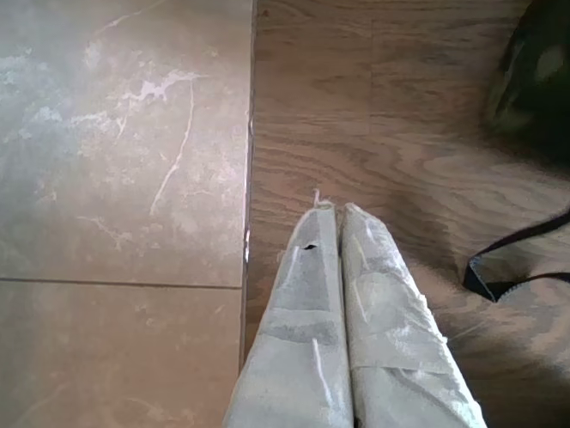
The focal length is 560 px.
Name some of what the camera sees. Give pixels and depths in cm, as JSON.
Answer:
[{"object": "flat black strap", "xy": [557, 278], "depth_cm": 60.0}]

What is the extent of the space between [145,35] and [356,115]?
0.828 feet

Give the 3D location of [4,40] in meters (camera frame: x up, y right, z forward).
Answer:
(0.193, -0.314, 0.629)

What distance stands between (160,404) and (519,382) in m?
0.389

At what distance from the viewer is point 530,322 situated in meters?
0.596

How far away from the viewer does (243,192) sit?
0.610m

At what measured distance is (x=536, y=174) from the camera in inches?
24.13

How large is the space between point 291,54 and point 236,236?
0.212 meters

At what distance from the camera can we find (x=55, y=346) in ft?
1.919

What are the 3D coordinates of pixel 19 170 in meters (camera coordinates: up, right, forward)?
(0.047, -0.292, 0.610)

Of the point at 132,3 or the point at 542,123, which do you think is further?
the point at 132,3

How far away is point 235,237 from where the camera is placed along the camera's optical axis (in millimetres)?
603

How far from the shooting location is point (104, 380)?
0.579 m

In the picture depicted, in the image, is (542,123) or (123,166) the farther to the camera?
(123,166)

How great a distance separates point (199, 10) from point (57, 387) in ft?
1.449

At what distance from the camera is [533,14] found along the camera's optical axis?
58.4 centimetres

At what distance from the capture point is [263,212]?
24.00 inches
